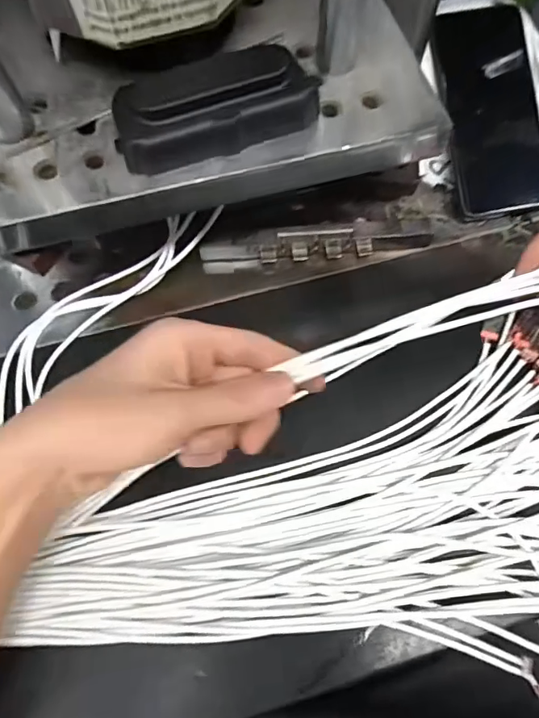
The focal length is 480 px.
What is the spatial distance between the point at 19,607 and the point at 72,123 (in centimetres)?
26.8

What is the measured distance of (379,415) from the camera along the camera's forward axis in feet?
1.229

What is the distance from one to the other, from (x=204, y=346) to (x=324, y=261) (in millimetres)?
172

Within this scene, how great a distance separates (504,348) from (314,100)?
209 millimetres

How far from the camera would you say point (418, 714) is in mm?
467

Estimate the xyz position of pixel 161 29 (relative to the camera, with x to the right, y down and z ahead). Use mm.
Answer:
(-54, -166, 244)

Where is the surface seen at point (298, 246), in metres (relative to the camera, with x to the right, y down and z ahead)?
(0.022, -0.086, 0.371)

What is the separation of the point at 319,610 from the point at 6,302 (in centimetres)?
30.8

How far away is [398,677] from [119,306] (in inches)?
17.56

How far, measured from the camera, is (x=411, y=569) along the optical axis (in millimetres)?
281

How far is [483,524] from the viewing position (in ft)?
0.947

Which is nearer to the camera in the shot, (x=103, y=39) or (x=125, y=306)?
(x=103, y=39)

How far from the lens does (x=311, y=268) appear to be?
1.251 feet

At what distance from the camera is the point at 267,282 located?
384mm

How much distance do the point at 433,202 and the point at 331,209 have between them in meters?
0.084

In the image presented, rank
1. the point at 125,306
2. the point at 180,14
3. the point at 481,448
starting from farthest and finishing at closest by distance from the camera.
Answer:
the point at 125,306
the point at 481,448
the point at 180,14

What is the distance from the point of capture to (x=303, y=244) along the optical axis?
0.371 meters

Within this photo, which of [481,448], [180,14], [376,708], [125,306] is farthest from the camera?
[376,708]

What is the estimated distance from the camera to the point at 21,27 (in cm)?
31.8

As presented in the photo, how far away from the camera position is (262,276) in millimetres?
384

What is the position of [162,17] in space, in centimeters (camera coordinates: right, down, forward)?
(-5.3, -16.8, 23.8)

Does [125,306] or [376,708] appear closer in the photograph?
[125,306]
